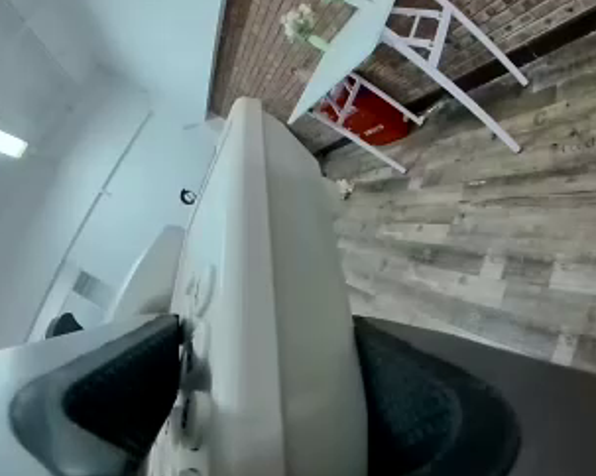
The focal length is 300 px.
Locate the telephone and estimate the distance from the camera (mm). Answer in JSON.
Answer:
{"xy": [254, 362], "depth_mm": 77}

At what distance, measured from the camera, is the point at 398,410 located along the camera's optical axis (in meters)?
0.081

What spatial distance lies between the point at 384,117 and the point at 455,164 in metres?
0.615

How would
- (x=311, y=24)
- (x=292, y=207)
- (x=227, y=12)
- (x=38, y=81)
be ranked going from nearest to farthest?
1. (x=292, y=207)
2. (x=311, y=24)
3. (x=227, y=12)
4. (x=38, y=81)

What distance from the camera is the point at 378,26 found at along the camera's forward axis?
72.1 centimetres

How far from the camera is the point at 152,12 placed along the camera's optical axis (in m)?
1.571

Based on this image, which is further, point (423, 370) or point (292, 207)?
point (292, 207)

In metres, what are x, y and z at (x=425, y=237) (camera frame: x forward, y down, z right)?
(1.334, 0.009, 0.582)

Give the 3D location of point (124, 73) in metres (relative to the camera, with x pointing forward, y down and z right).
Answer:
(2.945, -1.995, -2.169)

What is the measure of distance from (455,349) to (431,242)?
131.8cm

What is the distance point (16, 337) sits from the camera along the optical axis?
2921mm

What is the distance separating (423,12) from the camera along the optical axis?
2.807 feet

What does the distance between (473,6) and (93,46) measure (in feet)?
12.171

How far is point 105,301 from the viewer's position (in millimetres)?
3397

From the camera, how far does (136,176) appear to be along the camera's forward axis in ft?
10.900

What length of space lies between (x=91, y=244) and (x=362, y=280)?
3307 mm

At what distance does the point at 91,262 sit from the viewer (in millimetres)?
3252

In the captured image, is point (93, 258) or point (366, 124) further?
point (93, 258)
